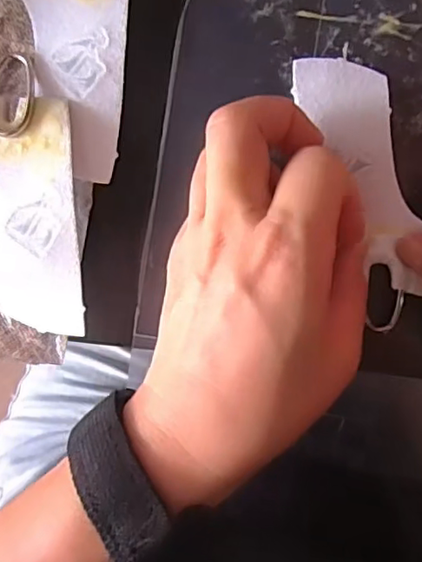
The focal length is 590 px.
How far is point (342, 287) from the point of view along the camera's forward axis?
8.34 inches

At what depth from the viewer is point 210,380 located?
0.185 meters

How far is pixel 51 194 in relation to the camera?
22.9 cm

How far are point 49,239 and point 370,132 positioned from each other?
0.135m

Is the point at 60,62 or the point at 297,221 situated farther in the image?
the point at 60,62

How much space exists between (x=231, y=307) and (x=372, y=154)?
0.095 metres

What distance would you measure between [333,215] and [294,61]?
7.8 cm

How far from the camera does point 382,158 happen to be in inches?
9.19

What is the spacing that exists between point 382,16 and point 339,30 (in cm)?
1.8

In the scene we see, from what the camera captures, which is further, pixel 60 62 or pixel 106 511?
pixel 60 62

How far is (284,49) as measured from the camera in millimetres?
232

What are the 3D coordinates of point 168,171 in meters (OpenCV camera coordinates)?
(-0.018, -0.045, 0.239)

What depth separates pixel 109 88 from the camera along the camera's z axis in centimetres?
23.0

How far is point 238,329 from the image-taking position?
18.4cm

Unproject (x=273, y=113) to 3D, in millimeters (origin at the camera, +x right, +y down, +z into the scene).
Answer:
(22, -59, 204)

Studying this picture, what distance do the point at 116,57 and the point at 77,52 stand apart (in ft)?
0.052

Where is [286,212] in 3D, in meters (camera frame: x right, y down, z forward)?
(0.025, -0.022, 0.188)

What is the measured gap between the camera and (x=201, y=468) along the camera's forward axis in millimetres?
184

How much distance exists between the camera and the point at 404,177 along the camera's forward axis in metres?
0.239

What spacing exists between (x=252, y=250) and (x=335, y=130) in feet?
0.253

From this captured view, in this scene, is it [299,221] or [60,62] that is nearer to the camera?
[299,221]
